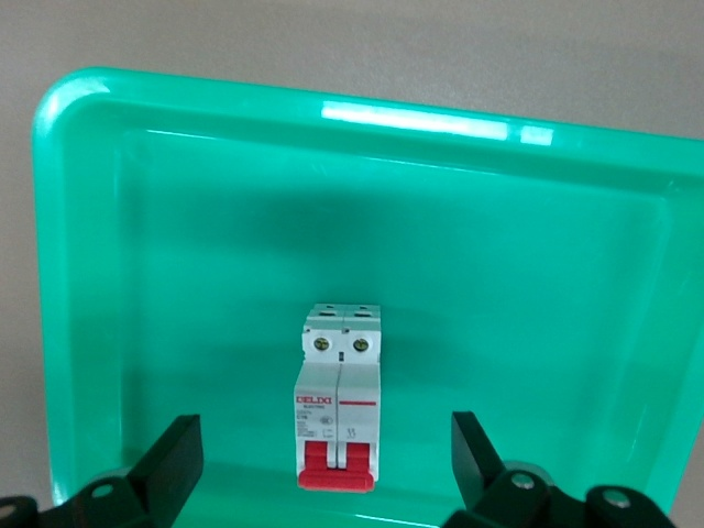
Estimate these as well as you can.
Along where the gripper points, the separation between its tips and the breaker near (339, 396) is 9 mm.
